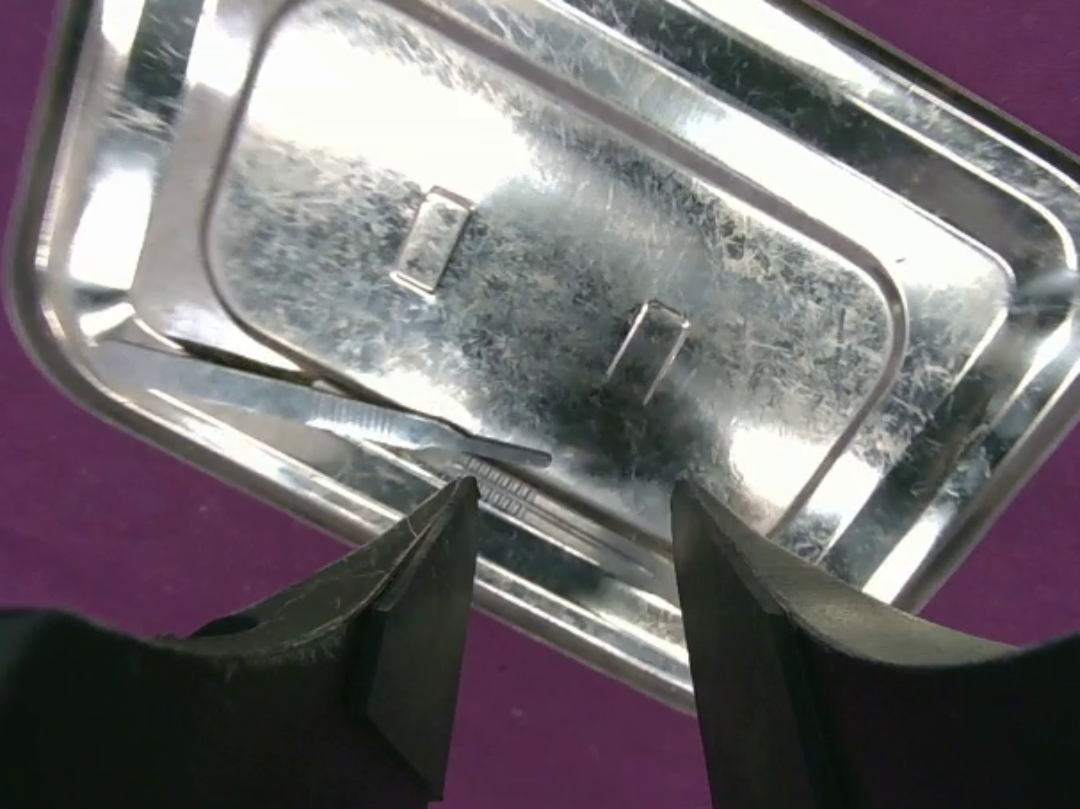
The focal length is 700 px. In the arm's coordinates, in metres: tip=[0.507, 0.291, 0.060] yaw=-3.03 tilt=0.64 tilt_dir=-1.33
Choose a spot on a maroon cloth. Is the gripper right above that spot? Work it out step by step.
Maroon cloth: at (112, 530)
Going straight down, the gripper lands at: (588, 447)
Gap right in the picture: about -0.143 m
Gap up in the picture: about -0.031 m
Picture right, in the arm's axes = (cos(yaw), sin(yaw)) = (cos(-3.03), sin(-3.03)) = (-0.994, -0.111)
Picture up, in the arm's axes = (-sin(yaw), cos(yaw)) = (0.111, -0.994)
Move = gap right * picture right + gap up * picture up = -0.143 * (-0.994, -0.111) + (-0.031) * (0.111, -0.994) = (0.139, 0.047) m
Target = tip + move = (0.507, 0.291) + (0.139, 0.047) = (0.646, 0.338) m
Distance to move = sqrt(0.139^2 + 0.047^2) = 0.147 m
Lined up (within 0.02 m)? 0.147 >= 0.02, so no
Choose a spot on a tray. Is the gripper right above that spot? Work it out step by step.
Tray: at (655, 232)
Going straight down, the gripper lands at: (588, 447)
Gap right in the picture: about 0.016 m
Gap up in the picture: about 0.056 m
Picture right, in the arm's axes = (cos(yaw), sin(yaw)) = (cos(-3.03), sin(-3.03)) = (-0.994, -0.111)
Picture up, in the arm's axes = (-sin(yaw), cos(yaw)) = (0.111, -0.994)
Move = gap right * picture right + gap up * picture up = 0.016 * (-0.994, -0.111) + 0.056 * (0.111, -0.994) = (-0.010, -0.057) m
Target = tip + move = (0.507, 0.291) + (-0.010, -0.057) = (0.497, 0.234) m
Distance to move = sqrt((-0.010)^2 + (-0.057)^2) = 0.058 m
Lined up (within 0.02 m)? 0.058 >= 0.02, so no
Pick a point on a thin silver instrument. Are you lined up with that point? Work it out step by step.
Thin silver instrument: at (132, 365)
Going straight down, the gripper lands at: (588, 447)
Gap right in the picture: about -0.125 m
Gap up in the picture: about 0.020 m
Picture right, in the arm's axes = (cos(yaw), sin(yaw)) = (cos(-3.03), sin(-3.03)) = (-0.994, -0.111)
Picture up, in the arm's axes = (-sin(yaw), cos(yaw)) = (0.111, -0.994)
Move = gap right * picture right + gap up * picture up = -0.125 * (-0.994, -0.111) + 0.020 * (0.111, -0.994) = (0.126, -0.006) m
Target = tip + move = (0.507, 0.291) + (0.126, -0.006) = (0.633, 0.285) m
Distance to move = sqrt(0.126^2 + (-0.006)^2) = 0.126 m
Lined up (within 0.02 m)? 0.126 >= 0.02, so no
